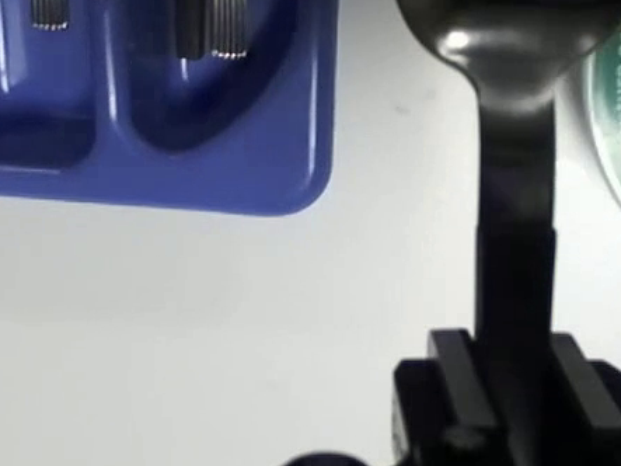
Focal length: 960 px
Q1. Is the spot at pixel <213, 54> located more distant from the camera compared to the spot at pixel <502, 96>?
A1. yep

Q2. The spot at pixel <83, 400> farther than the spot at pixel <576, 407> by, in cm?
A2. approx. 28 cm

Q3. Does the gap between the lens and the spot at pixel <139, 275> exceed 30 cm?
A3. yep

Q4. Say the depth of the spot at pixel <94, 221>. (Unit: cm)
A4. approx. 39 cm

Q5. How far are the spot at pixel <94, 221> and the spot at pixel <576, 407> from each other, in cm?
A5. approx. 28 cm

Q6. how far away is the spot at pixel <231, 278> from the camera in this shot
(Unit: cm)
A6. approx. 39 cm

